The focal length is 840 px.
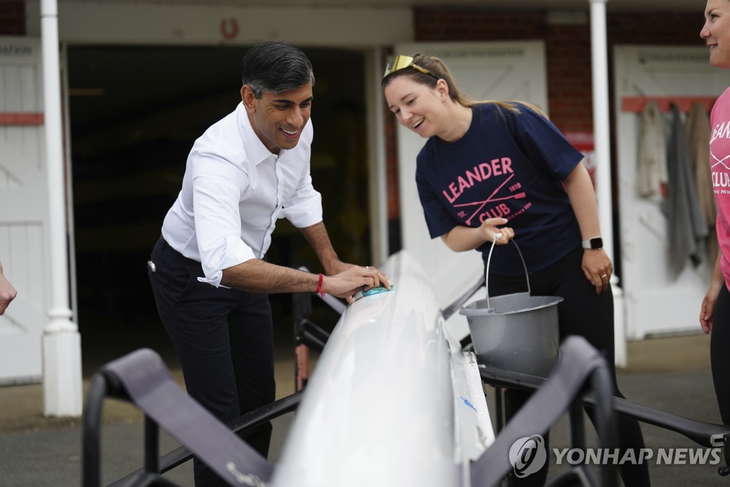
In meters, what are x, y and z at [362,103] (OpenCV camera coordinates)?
(-0.03, -1.72, 10.32)

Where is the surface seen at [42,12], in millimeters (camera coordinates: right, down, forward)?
(-2046, -1466, 5348)

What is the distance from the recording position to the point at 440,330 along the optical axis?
246 centimetres

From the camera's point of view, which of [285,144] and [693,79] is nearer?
[285,144]

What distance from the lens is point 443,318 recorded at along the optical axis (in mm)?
2854

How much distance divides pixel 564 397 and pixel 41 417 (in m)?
4.66

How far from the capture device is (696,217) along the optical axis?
7605mm

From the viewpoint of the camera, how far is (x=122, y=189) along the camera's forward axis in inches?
524

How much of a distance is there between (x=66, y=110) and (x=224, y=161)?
4631 mm

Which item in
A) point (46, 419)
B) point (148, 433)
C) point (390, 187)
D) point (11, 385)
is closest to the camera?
point (148, 433)

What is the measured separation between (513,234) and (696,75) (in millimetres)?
6043

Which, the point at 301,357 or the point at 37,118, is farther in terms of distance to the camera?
the point at 37,118

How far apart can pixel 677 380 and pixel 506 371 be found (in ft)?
13.0

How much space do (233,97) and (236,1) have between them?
5.36 meters

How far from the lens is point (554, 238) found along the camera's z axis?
2.94 metres

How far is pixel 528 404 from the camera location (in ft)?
5.05

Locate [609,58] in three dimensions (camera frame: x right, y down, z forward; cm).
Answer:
(236, -178, 811)

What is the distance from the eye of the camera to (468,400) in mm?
2055

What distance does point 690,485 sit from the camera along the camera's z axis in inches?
149

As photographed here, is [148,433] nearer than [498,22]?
Yes

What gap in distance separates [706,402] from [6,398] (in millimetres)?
4714

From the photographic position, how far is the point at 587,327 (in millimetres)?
2908

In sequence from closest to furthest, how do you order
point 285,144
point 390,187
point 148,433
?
point 148,433 → point 285,144 → point 390,187
